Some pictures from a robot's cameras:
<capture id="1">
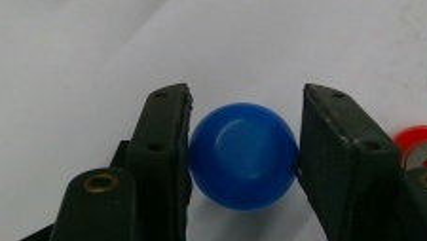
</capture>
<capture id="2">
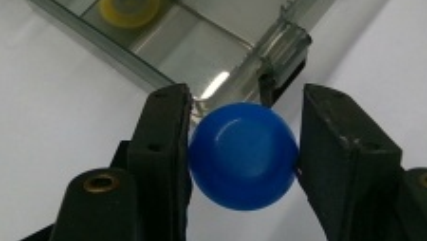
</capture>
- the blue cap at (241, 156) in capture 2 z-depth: 9.7 cm
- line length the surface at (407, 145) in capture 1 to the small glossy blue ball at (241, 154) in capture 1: 5.7 cm
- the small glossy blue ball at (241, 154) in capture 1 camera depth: 9.7 cm
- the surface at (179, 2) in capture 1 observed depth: 15.3 cm
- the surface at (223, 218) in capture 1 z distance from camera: 12.4 cm
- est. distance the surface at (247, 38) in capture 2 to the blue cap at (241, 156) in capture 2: 10.3 cm
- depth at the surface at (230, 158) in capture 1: 9.6 cm
